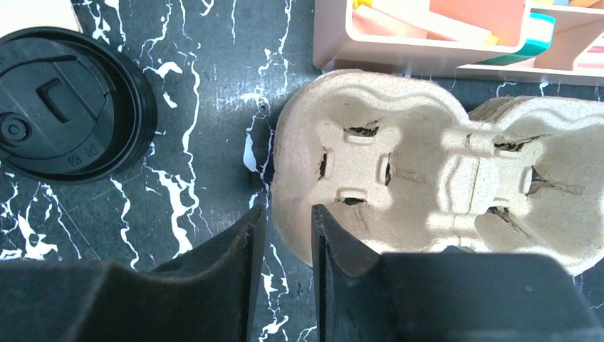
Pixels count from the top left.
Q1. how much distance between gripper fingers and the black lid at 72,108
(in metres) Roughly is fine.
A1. About 0.13 m.

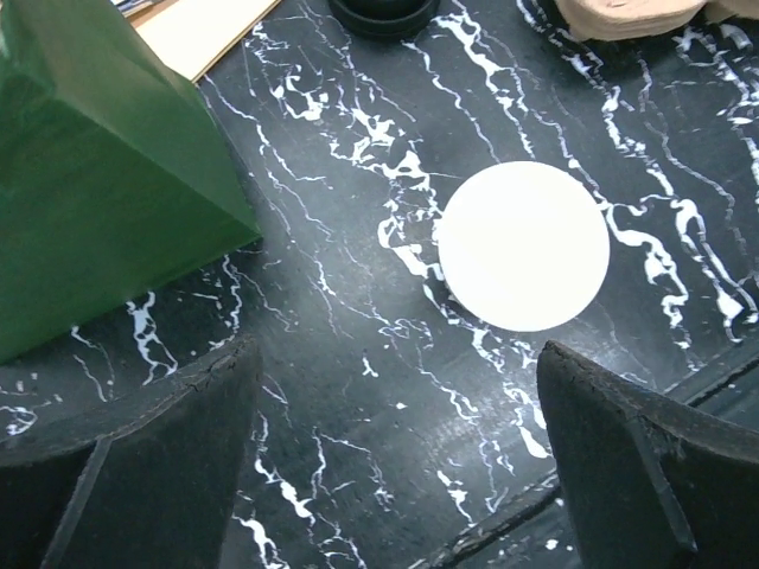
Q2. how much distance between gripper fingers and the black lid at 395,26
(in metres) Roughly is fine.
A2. About 0.31 m.

